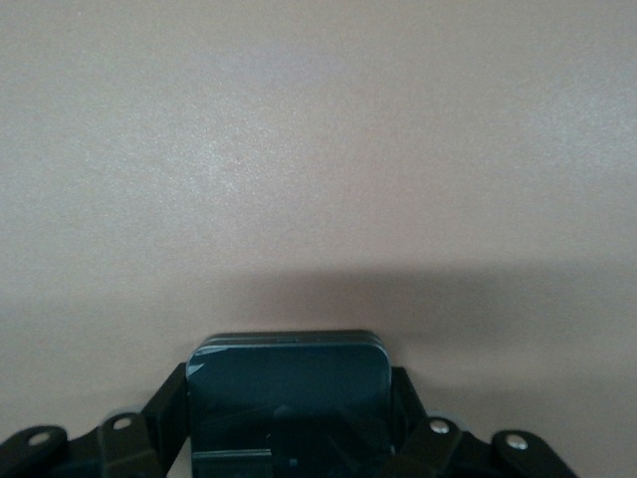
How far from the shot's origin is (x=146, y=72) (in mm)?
147

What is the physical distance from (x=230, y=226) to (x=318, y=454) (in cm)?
8.8

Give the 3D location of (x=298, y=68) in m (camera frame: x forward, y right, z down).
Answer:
(0.147, -0.009, -0.066)

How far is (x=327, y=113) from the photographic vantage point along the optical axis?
0.15m

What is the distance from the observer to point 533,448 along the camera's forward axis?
97 mm

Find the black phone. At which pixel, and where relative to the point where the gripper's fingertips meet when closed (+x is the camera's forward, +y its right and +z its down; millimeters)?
(290, 384), offset (-31, 0, -10)

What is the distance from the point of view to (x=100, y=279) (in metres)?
0.15

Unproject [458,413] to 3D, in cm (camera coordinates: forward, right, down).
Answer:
(14.9, 5.3, 6.7)

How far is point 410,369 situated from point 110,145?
144 mm

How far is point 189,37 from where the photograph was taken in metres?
0.15

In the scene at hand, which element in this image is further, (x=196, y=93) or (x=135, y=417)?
(x=196, y=93)

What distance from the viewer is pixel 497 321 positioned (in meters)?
0.15

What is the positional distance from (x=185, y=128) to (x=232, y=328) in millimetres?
79

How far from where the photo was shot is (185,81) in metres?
0.15

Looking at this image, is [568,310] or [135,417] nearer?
[135,417]

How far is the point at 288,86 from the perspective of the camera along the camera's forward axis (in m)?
0.15

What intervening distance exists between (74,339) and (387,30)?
0.17 meters
